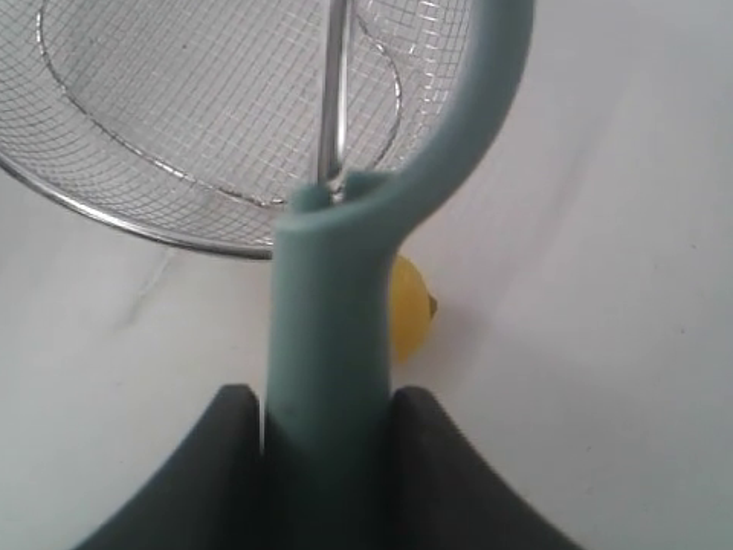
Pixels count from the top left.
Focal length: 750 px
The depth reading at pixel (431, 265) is 0.355 metres.
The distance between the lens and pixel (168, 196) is 0.371 metres.
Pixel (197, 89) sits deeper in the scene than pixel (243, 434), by 0.290 metres.
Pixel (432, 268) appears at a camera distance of 0.354 metres.
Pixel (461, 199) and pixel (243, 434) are 0.276 metres apart.
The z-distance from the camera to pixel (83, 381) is 0.351 metres.
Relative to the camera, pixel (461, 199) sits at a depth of 0.362 metres.
